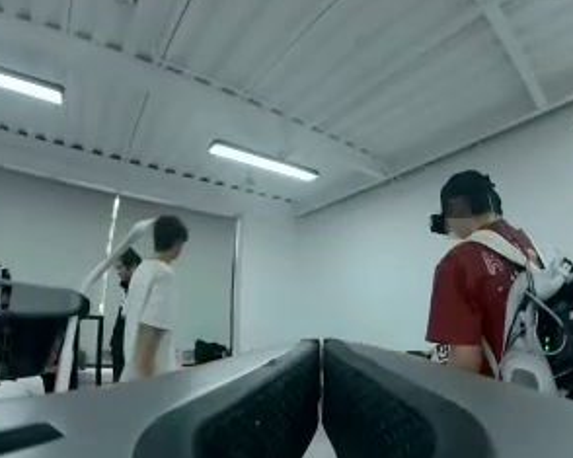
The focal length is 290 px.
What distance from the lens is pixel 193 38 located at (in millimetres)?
1766

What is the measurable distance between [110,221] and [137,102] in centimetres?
181.8

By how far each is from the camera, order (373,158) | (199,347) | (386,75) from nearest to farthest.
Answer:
(386,75) < (373,158) < (199,347)

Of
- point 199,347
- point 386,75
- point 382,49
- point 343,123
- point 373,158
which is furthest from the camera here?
point 199,347

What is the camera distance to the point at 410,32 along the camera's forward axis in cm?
161.0

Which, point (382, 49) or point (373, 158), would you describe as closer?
point (382, 49)

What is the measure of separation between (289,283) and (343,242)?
1235 mm

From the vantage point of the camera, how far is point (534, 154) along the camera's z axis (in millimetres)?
2112

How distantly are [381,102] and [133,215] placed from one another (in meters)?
3.360

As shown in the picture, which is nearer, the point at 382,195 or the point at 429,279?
the point at 429,279

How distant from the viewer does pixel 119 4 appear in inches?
57.52

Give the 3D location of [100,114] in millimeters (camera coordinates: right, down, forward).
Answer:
(-1900, -1103, 2601)

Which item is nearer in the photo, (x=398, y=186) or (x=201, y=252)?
(x=398, y=186)

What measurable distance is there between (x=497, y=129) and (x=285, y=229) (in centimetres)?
345.8

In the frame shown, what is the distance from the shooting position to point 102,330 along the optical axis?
9.530 feet

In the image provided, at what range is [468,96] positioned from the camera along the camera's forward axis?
216.2 centimetres

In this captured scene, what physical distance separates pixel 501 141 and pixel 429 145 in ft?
2.556

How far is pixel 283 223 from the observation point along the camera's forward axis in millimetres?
4906

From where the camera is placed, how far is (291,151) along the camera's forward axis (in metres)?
3.142

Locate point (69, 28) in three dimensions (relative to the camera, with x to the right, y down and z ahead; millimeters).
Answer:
(-1604, -1368, 1588)

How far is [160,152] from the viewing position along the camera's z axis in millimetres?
3375

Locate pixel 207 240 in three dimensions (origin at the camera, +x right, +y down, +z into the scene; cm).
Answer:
(-116.5, 18.1, 432.4)

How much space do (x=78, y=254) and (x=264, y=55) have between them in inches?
126.30
